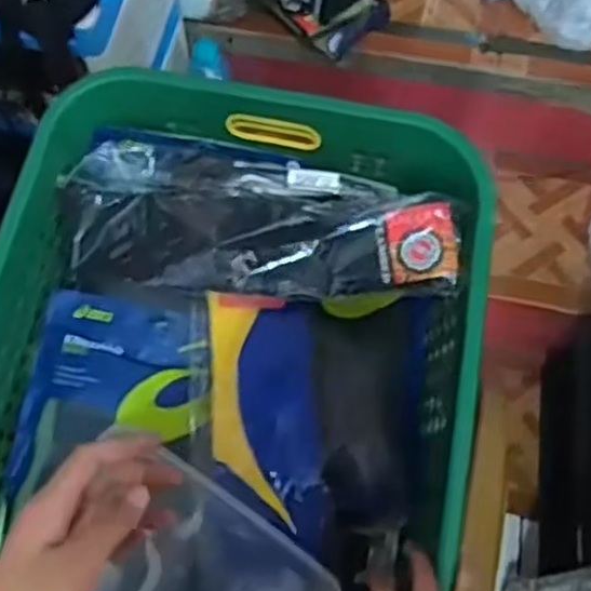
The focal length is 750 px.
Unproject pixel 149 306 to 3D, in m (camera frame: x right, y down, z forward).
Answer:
(-0.144, 0.010, 0.735)

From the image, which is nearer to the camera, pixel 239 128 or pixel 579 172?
pixel 239 128

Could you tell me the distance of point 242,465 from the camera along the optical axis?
664mm

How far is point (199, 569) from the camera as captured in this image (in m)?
0.668

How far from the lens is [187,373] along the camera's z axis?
713 millimetres

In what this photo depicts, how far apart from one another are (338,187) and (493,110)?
2.137 ft

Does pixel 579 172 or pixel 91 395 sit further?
pixel 579 172

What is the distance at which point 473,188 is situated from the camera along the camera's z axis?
0.677m

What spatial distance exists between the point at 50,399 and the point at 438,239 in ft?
1.287

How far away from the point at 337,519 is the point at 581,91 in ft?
2.753

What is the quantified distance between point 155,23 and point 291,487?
28.53 inches

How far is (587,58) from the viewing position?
3.929ft

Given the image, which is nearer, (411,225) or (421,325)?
(411,225)

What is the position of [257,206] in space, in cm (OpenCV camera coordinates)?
(-3.7, -8.6, 71.6)

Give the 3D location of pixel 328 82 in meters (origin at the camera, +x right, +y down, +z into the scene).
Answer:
(0.059, -0.373, 1.285)

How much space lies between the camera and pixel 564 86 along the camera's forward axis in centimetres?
118.2

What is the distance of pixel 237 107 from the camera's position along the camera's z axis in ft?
2.413

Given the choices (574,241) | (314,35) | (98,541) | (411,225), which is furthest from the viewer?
(574,241)

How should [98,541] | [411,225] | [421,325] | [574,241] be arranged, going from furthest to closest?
[574,241] → [421,325] → [411,225] → [98,541]

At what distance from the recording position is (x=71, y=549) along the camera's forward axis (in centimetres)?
36.5

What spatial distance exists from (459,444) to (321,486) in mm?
125

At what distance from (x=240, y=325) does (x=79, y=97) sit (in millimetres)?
268

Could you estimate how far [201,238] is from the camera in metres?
0.712
